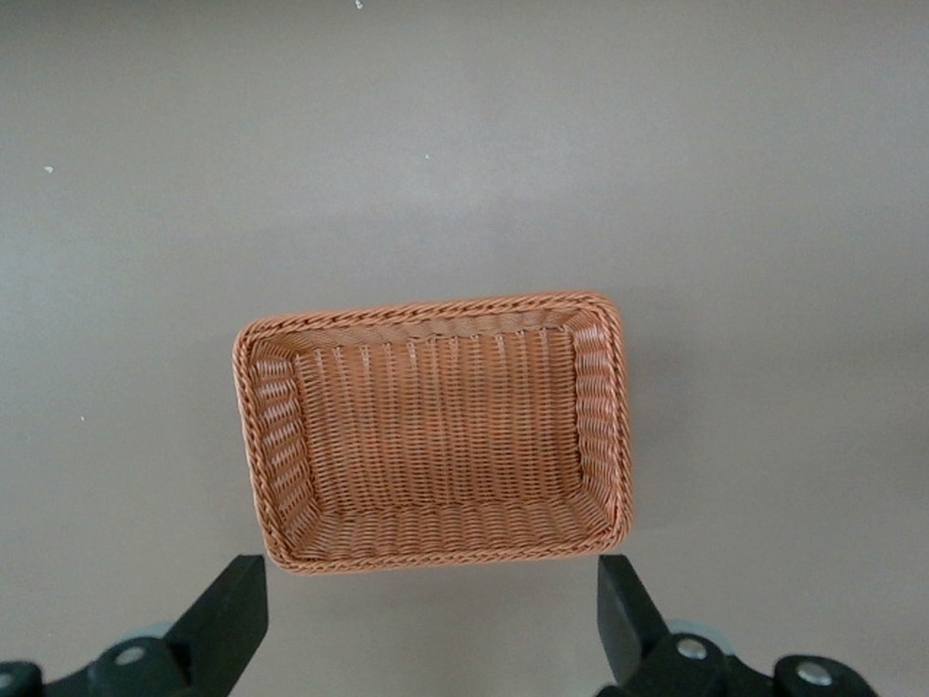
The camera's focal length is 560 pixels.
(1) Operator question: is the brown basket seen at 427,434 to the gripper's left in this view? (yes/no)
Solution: yes
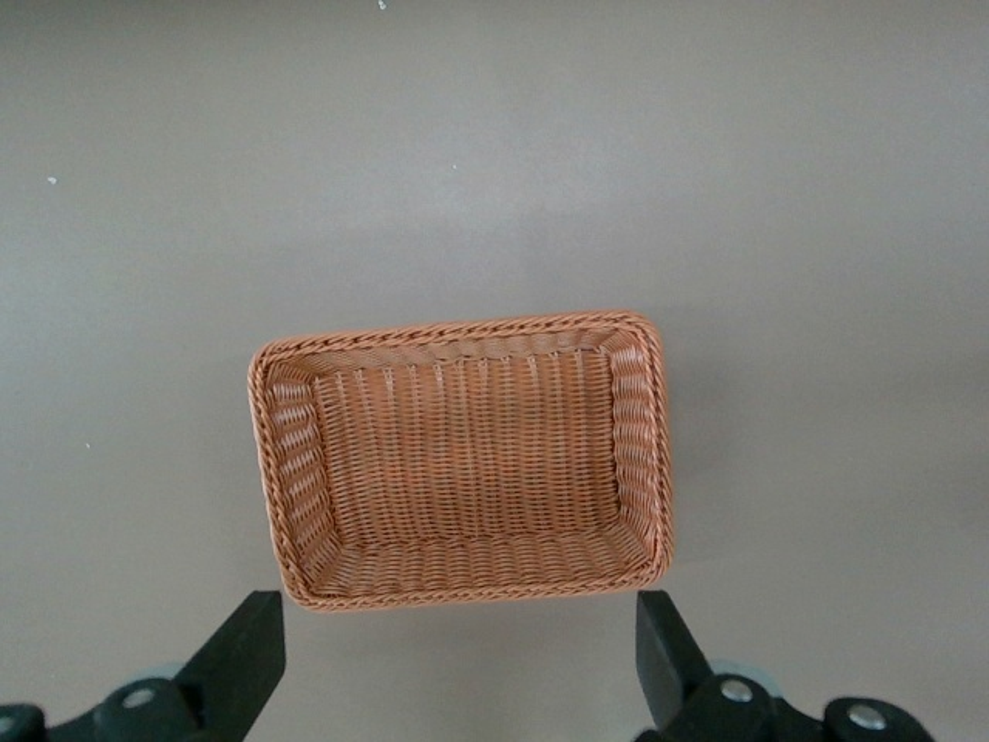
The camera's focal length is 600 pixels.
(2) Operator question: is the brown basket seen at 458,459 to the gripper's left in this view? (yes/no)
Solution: yes
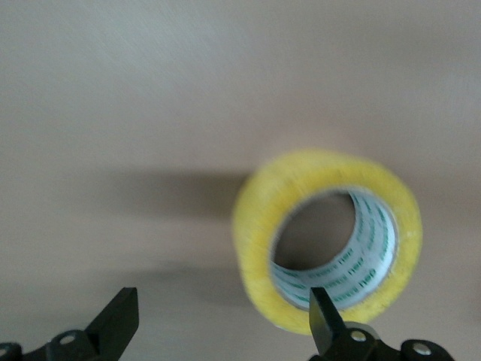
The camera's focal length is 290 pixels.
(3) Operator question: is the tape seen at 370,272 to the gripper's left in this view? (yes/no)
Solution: no
